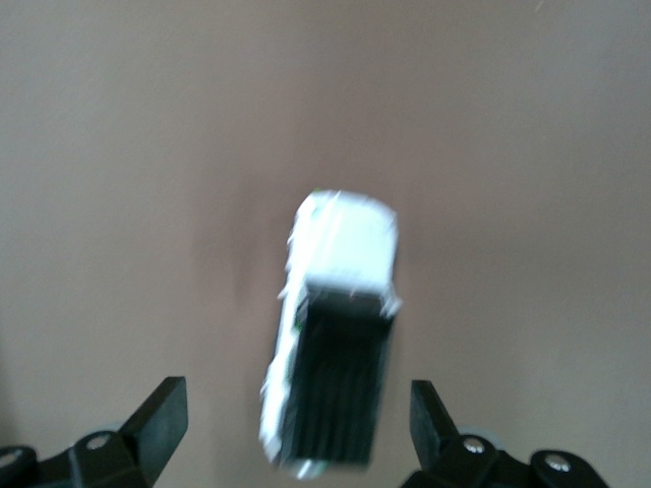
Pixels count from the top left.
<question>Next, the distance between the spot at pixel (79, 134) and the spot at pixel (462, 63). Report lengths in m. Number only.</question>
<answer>0.212</answer>
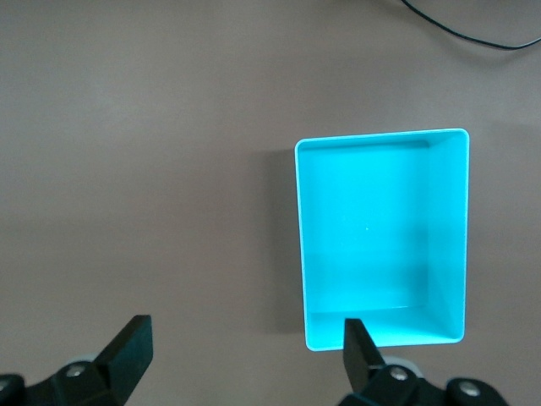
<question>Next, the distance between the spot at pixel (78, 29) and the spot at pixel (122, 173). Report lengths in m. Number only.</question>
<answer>0.245</answer>
